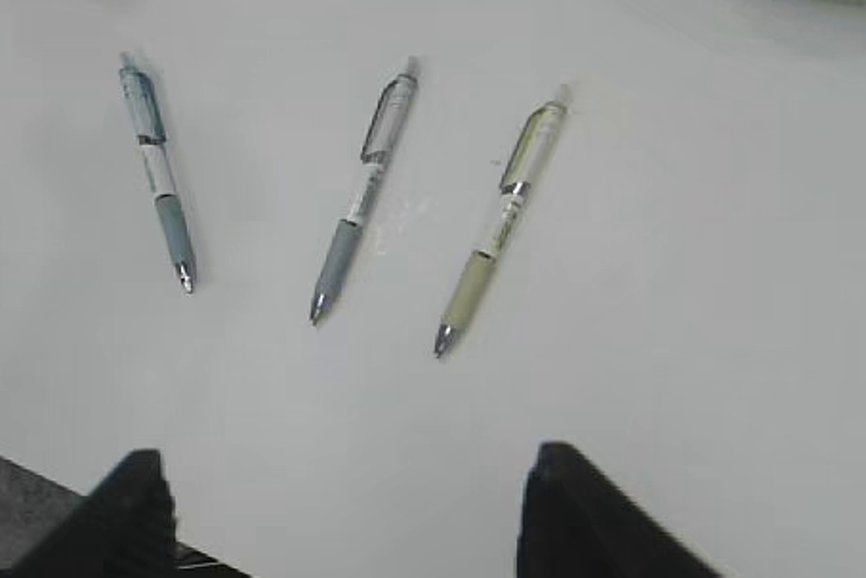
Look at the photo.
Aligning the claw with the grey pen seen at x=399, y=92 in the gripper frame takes 3.7 cm right and 4.0 cm down.
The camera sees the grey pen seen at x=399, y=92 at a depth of 48.3 cm.
